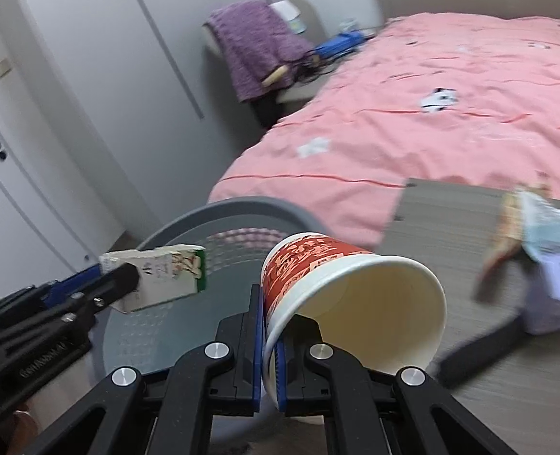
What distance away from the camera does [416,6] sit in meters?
1.422

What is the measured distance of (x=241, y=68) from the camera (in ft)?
3.694

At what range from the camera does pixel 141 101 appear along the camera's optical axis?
1.107m

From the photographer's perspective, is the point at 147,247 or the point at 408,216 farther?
the point at 147,247

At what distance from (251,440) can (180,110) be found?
1400 mm

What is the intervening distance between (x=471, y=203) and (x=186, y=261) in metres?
0.254

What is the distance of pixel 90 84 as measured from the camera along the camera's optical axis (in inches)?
35.47

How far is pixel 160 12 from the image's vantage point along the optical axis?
1.055m

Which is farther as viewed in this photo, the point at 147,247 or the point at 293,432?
the point at 147,247

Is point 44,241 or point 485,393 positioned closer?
point 485,393

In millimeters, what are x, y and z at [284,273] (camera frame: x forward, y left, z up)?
(117, -2, -18)

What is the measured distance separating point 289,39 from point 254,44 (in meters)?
0.229

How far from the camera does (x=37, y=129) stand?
44.56 inches

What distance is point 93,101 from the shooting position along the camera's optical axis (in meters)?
0.929

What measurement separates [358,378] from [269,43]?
132.7 cm

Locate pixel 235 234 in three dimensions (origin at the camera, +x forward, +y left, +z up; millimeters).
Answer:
(357, 54, -9)

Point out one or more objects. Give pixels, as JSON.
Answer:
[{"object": "red-printed paper cup", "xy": [345, 282]}]

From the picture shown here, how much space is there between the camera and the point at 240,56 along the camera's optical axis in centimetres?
109.1
